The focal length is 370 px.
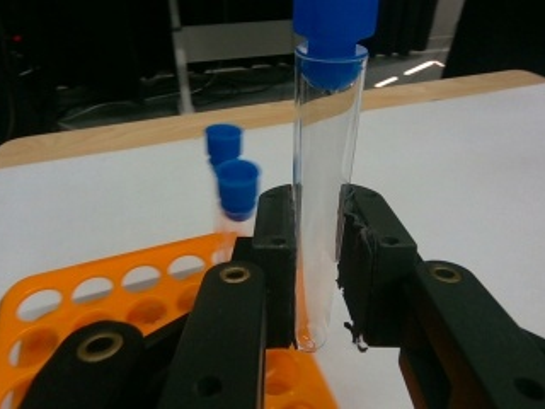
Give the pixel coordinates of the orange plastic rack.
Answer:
(94, 295)

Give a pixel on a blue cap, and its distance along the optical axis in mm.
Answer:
(334, 24), 59 mm

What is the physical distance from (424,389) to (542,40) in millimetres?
1401

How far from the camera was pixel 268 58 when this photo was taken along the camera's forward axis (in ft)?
7.26

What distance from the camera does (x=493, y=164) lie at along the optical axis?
0.36m

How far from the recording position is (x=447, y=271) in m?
0.07

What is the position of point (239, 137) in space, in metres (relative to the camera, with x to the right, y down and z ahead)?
(-0.014, -0.028, 0.157)

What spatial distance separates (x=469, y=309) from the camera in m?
0.06

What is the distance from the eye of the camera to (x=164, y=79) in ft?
6.89

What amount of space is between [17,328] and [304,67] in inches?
6.66

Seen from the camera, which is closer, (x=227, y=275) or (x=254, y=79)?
(x=227, y=275)

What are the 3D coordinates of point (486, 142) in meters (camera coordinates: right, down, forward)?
(0.232, -0.068, 0.393)

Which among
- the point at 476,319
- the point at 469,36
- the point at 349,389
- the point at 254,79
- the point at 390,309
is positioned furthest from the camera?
the point at 254,79

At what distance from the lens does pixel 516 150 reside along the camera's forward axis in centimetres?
38.2

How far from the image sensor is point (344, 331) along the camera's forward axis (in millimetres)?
216

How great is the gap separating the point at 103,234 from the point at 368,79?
217.0 cm

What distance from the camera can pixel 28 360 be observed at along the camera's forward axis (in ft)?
0.50

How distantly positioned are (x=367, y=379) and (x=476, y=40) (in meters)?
1.50

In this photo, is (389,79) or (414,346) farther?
(389,79)
